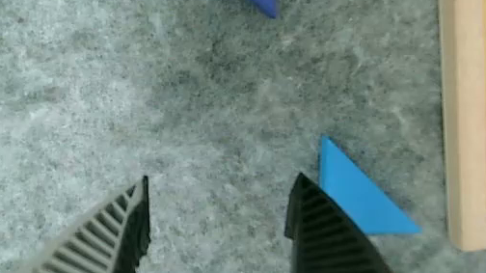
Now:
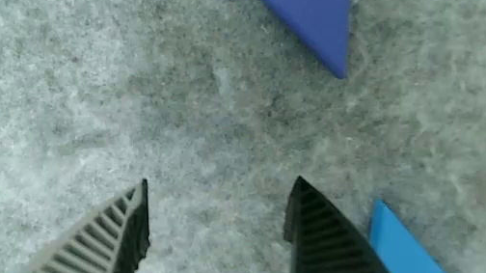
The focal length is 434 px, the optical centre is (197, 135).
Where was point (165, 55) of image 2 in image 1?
[105, 9]
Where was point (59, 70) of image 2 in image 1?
[7, 32]
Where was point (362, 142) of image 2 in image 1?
[303, 80]
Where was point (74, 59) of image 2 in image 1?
[20, 20]
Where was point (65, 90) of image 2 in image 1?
[13, 50]
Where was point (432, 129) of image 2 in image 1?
[369, 63]
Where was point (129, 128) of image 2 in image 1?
[78, 83]
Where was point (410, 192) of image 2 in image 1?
[354, 127]
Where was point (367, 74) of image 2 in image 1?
[302, 13]
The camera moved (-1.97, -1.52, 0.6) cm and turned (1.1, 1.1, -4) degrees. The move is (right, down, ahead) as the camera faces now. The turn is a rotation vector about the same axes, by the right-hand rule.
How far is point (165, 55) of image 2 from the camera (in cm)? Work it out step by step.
Same point in image 1: (105, 9)
Lens distortion: small
Without the rotation = (105, 9) rotated by (-1.1, -1.1, 4) degrees = (106, 11)
Shift in x = 106 − 165 = -59 px
Pixels from centre = 106 − 197 = -91 px
Depth = (focal length × move right − pixels from centre × move ahead) ÷ shift = (434 × (-1.97) − (-91) × 0.6) ÷ (-59) = (-854.98 − (-54.6)) ÷ (-59) = -800.38 ÷ (-59) = 13.6 cm
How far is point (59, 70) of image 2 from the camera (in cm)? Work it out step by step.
Same point in image 1: (7, 32)
Lens distortion: small
Without the rotation = (7, 32) rotated by (-1.1, -1.1, 4) degrees = (5, 27)
Shift in x = 5 − 59 = -54 px
Pixels from centre = 5 − 197 = -192 px
Depth = (focal length × move right − pixels from centre × move ahead) ÷ shift = (434 × (-1.97) − (-192) × 0.6) ÷ (-54) = (-854.98 − (-115.2)) ÷ (-54) = -739.78 ÷ (-54) = 13.7 cm
